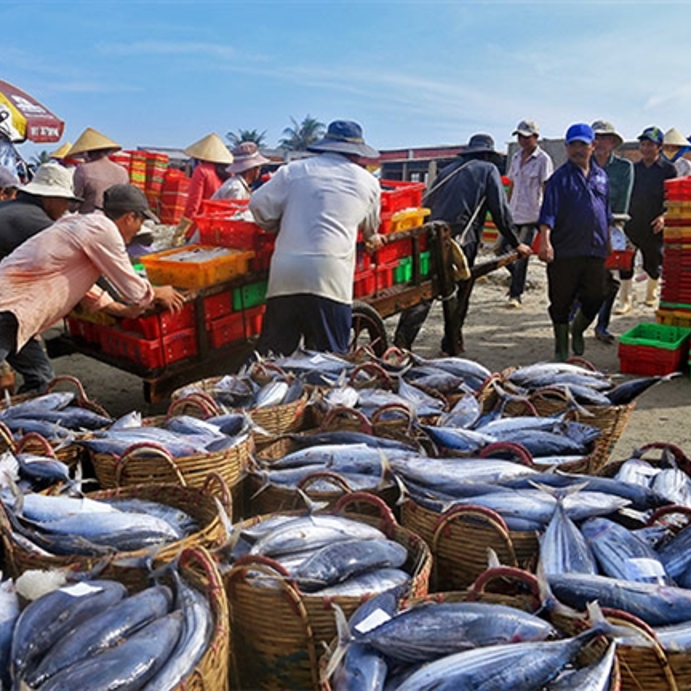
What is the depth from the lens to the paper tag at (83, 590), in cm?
207.6
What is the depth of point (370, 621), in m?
1.993
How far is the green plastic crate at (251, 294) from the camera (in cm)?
544.5
